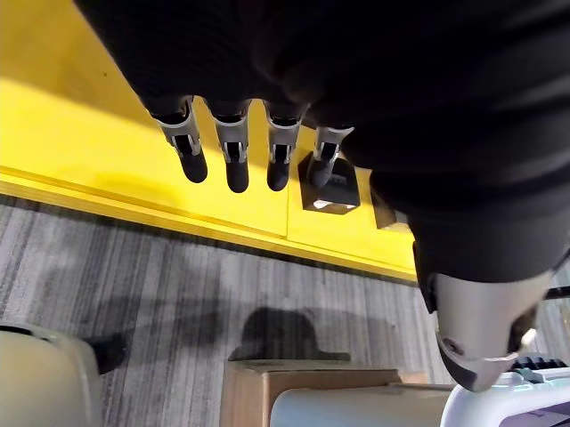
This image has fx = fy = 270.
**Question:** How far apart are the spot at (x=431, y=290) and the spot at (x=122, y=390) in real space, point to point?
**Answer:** 57.9 cm

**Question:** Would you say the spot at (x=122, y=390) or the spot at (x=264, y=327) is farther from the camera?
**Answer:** the spot at (x=264, y=327)

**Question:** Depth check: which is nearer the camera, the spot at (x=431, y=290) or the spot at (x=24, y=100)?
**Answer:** the spot at (x=431, y=290)

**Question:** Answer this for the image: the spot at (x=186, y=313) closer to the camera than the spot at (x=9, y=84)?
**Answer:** nope

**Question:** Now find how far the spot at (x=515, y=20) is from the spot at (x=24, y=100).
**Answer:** 51.0 cm

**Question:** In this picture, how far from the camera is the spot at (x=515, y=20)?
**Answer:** 3.7 cm

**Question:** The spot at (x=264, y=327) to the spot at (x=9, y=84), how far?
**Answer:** 58.7 cm

